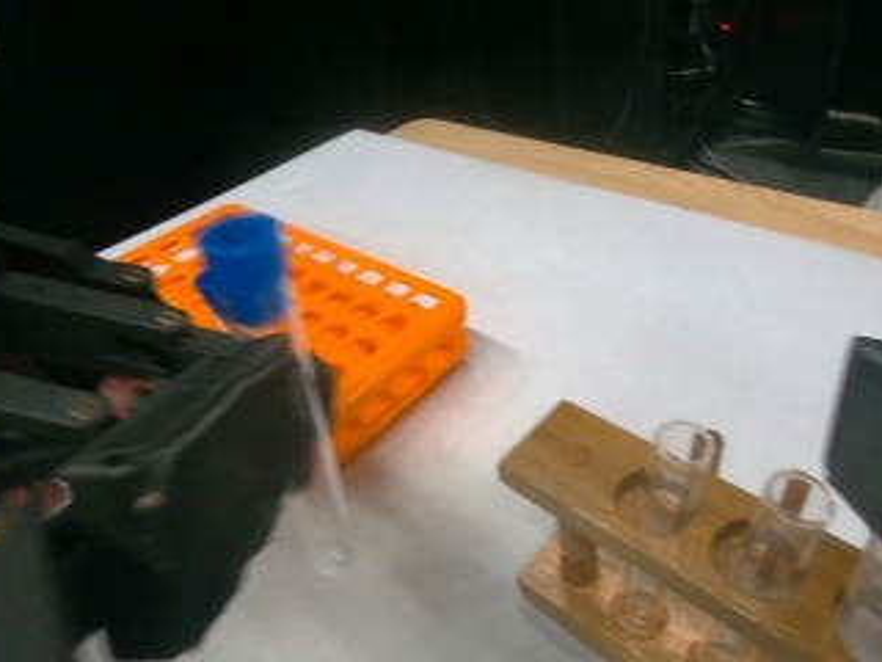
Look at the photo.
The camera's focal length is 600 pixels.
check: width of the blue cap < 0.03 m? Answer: Yes
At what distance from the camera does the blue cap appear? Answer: About 0.115 m
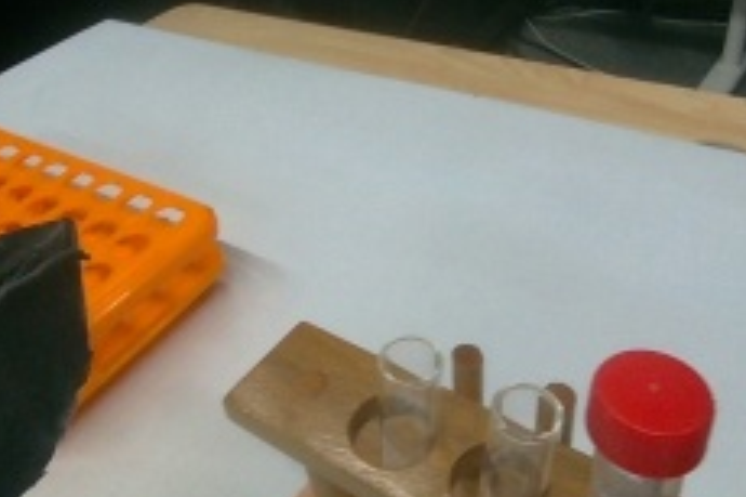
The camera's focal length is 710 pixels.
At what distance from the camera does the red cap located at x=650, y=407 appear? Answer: About 0.121 m
